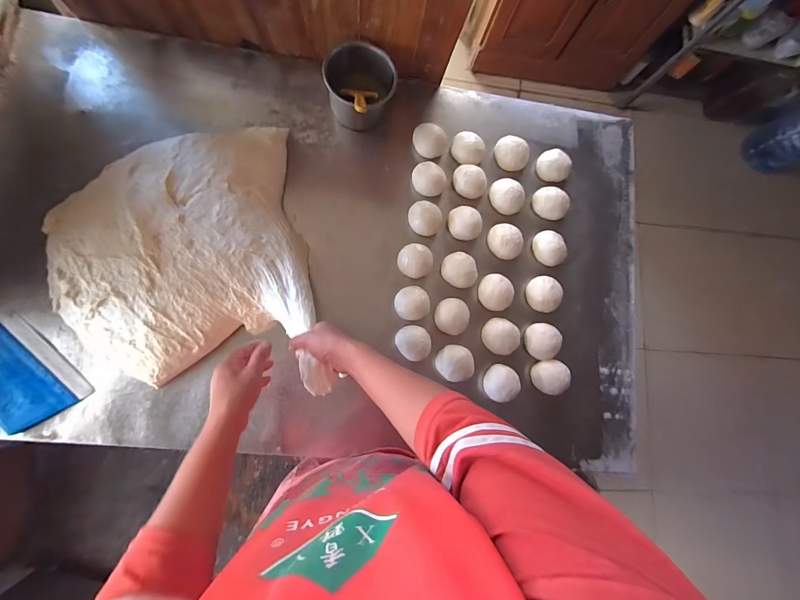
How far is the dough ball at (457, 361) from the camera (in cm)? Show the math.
Edges: (434, 363), (474, 363)
Real span ~ 7.6 cm
Apparent span = 474 - 434 = 40 px
Focal length ~ 350 px
Depth = focal length * real span / apparent span = 350 * 7.6 / 40 = 66.5 cm
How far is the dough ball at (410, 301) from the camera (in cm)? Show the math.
Edges: (393, 303), (430, 303)
Real span ~ 7.0 cm
Apparent span = 430 - 393 = 37 px
Depth = focal length * real span / apparent span = 350 * 7.0 / 37 = 66.2 cm
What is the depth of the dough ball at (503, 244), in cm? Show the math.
Edges: (505, 223), (505, 260)
Real span ~ 7.6 cm
Apparent span = 260 - 223 = 37 px
Depth = focal length * real span / apparent span = 350 * 7.6 / 37 = 71.9 cm
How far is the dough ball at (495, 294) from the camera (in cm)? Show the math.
Edges: (495, 273), (495, 311)
Real span ~ 7.7 cm
Apparent span = 311 - 273 = 38 px
Depth = focal length * real span / apparent span = 350 * 7.7 / 38 = 70.9 cm
